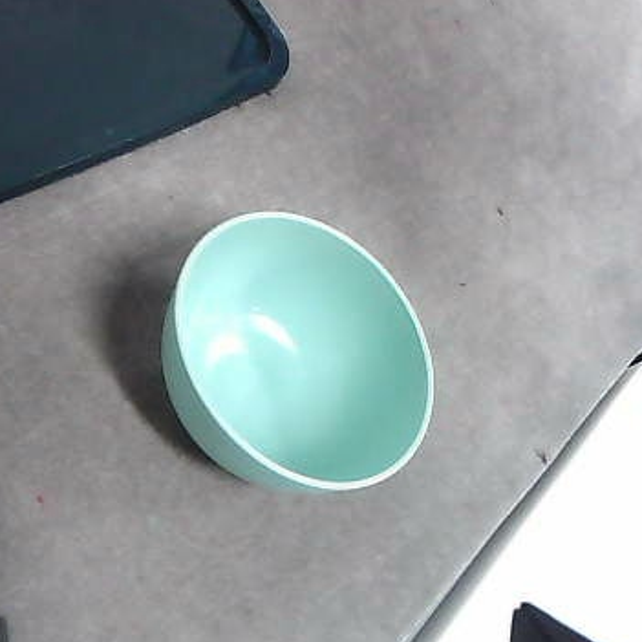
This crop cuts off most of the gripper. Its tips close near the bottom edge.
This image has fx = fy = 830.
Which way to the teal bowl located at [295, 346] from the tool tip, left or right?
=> Right
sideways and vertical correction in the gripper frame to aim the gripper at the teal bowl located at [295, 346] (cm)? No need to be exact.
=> Right: 1 centimeter, down: 3 centimeters
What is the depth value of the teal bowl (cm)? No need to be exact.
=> 39 centimeters
